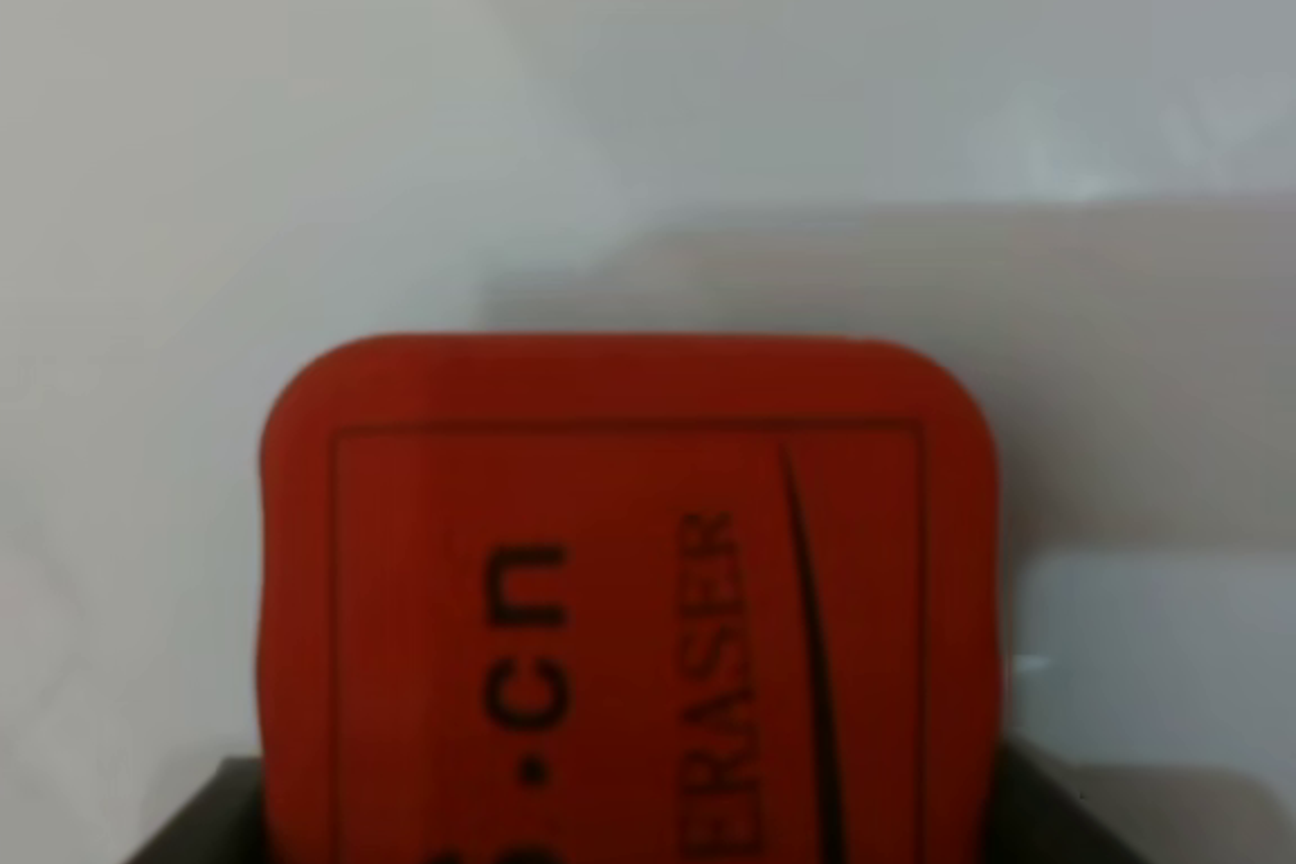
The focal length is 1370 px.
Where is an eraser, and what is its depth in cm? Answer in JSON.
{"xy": [633, 658], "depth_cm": 11.1}
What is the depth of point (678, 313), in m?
0.13
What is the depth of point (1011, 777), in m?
0.12
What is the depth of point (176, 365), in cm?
14.3
